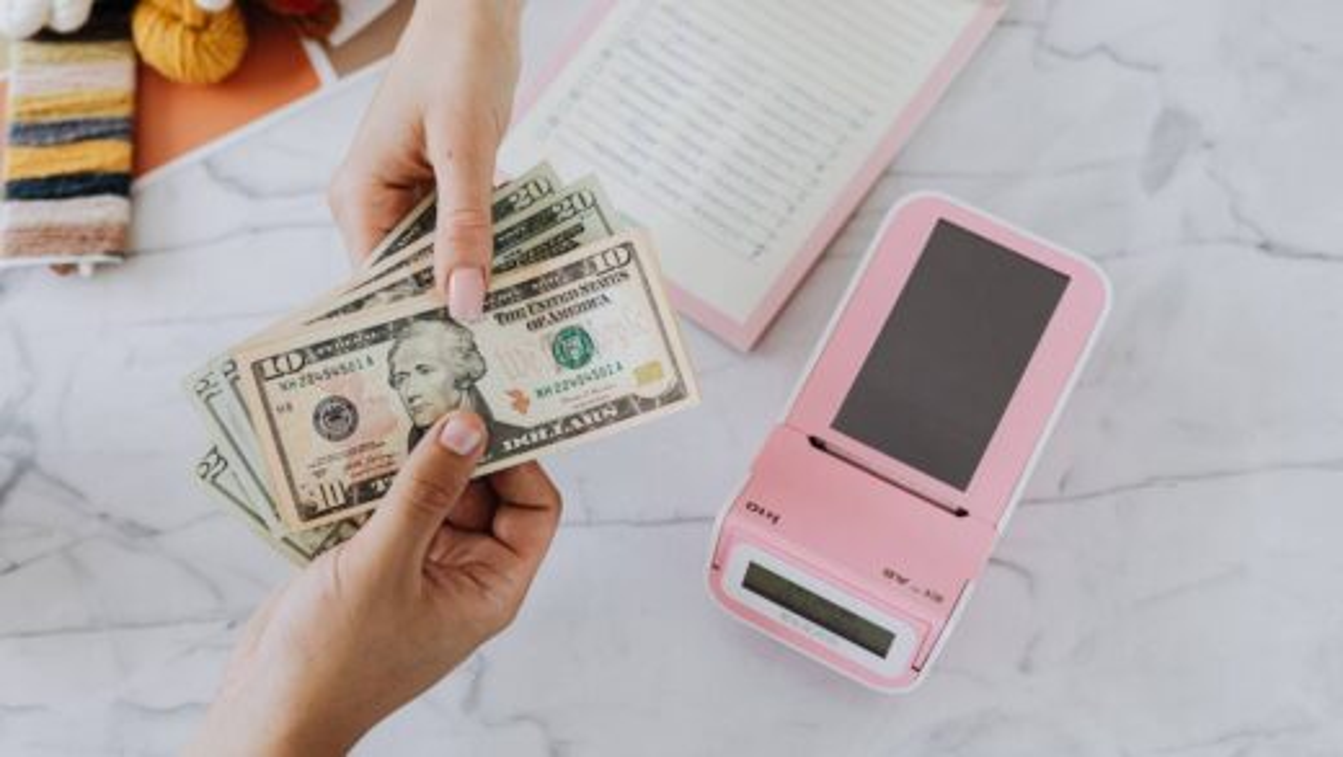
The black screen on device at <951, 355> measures 55 millimetres across.
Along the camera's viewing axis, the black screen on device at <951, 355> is 783 millimetres out.
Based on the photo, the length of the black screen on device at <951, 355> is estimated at 90 millimetres.
